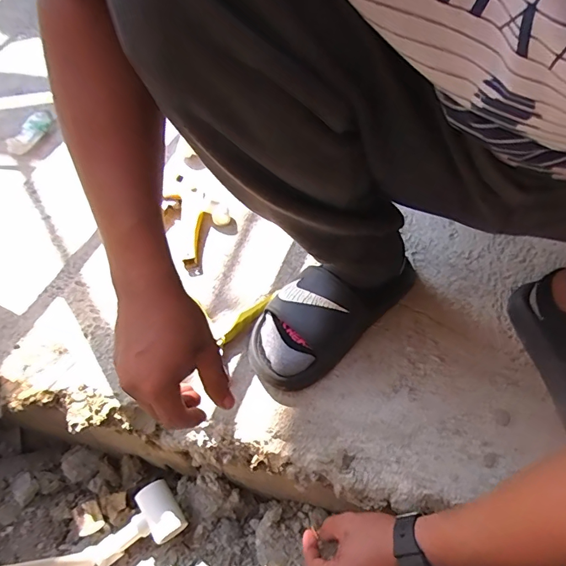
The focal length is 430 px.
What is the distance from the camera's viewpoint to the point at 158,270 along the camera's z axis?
35.2cm

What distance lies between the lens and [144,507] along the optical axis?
20.75 inches

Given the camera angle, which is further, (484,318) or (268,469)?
(484,318)

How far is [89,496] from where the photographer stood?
0.597 m

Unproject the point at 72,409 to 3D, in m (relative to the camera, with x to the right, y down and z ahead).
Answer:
(-0.255, 0.154, 0.507)

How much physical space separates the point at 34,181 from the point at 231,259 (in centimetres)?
44.0

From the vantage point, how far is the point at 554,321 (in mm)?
509

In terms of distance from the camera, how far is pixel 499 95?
0.237m

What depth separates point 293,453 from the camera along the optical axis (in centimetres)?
47.3

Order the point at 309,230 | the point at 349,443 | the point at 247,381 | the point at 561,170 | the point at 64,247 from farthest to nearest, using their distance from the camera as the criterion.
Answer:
the point at 64,247 → the point at 247,381 → the point at 349,443 → the point at 309,230 → the point at 561,170

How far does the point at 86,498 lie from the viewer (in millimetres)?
596

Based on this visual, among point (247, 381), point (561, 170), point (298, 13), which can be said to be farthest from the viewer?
point (247, 381)

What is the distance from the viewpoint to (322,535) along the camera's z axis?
18.16 inches

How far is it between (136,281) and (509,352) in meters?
0.459

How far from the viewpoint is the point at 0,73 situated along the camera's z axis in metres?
1.680

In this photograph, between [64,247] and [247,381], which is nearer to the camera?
[247,381]

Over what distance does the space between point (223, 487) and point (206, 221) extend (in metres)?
0.407

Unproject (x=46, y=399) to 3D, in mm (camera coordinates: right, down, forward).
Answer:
(-293, 146, 521)

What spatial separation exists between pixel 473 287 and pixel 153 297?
18.10 inches

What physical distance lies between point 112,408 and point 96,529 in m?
0.187

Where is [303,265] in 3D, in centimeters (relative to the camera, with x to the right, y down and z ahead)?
(3.0, -2.5, 65.5)

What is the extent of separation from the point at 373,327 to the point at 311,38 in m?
0.388

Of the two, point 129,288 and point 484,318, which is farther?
point 484,318
